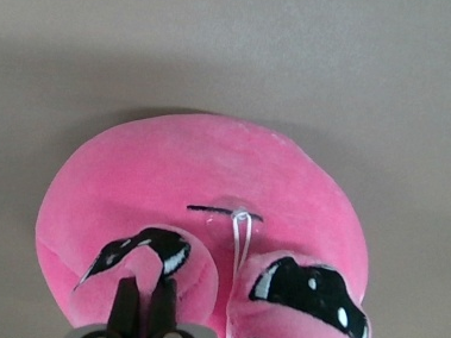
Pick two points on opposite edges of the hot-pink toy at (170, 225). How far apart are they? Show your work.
Real size ≈ 18.3 cm
Opposite edges: (45, 197), (367, 271)
Size in pixels = √((367 − 45)² + (271 − 197)²) = 330 px
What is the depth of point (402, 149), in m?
0.322
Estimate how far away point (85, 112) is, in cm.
32.4
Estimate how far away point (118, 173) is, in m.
0.227
